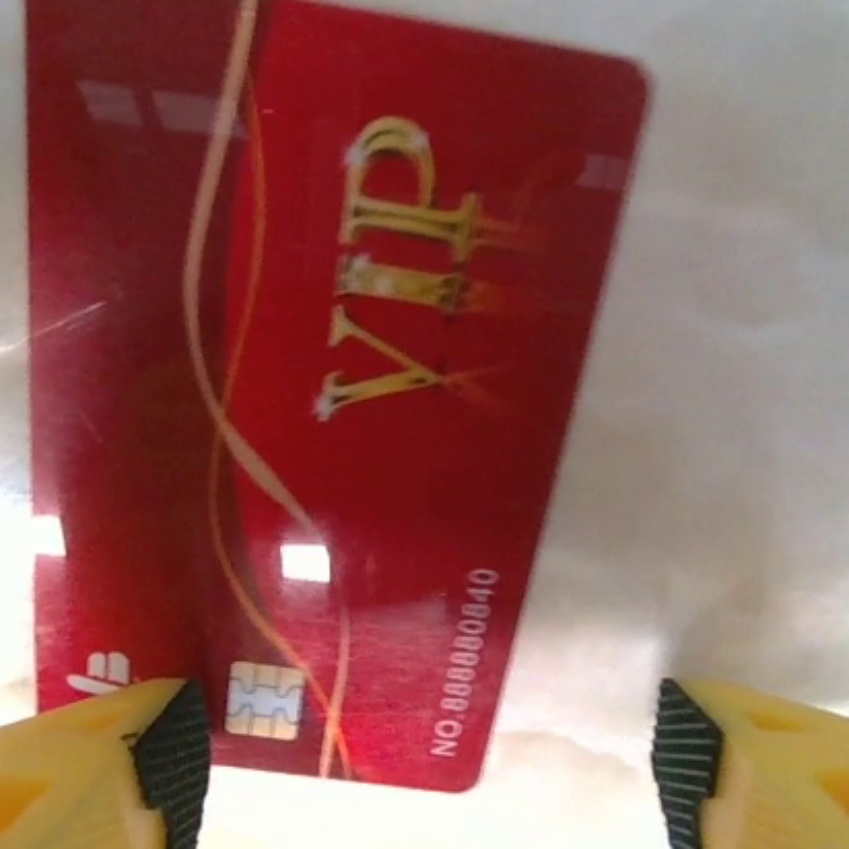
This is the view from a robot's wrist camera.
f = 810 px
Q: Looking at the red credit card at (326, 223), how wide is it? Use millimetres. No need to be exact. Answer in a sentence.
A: For the red credit card at (326, 223), the width is 54 mm.
